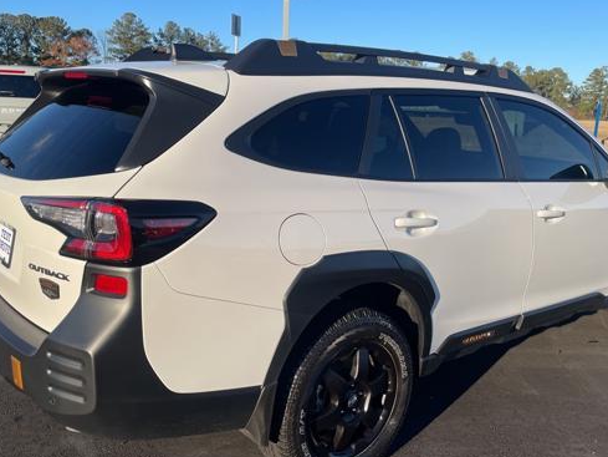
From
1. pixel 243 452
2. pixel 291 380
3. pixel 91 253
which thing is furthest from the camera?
pixel 243 452

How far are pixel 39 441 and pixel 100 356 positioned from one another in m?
1.27

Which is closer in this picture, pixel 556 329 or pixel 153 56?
pixel 153 56

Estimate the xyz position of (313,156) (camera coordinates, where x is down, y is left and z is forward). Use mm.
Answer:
(-301, -42, 2531)

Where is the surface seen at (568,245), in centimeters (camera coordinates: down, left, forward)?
(10, -158, 359)

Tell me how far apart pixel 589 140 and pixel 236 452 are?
9.64 feet

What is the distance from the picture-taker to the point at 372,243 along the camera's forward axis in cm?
254

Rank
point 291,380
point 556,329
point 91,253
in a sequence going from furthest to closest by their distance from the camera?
point 556,329
point 291,380
point 91,253

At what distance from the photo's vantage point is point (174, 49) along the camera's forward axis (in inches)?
118

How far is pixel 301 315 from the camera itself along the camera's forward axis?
235 centimetres

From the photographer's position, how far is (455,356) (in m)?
3.17

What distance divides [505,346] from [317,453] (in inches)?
89.7

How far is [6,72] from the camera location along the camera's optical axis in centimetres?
1084

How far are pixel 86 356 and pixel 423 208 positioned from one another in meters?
1.56

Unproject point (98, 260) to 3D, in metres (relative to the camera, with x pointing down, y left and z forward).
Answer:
(0.11, 0.68, 2.03)

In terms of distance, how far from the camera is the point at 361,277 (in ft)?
8.16

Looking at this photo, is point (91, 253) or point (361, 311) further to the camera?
point (361, 311)

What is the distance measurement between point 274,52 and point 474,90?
133cm

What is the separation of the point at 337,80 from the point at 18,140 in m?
1.50

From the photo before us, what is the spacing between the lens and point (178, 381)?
7.02 feet

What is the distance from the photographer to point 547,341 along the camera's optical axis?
4532 mm

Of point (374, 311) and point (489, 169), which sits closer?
point (374, 311)

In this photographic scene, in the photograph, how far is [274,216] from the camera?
2.27 metres
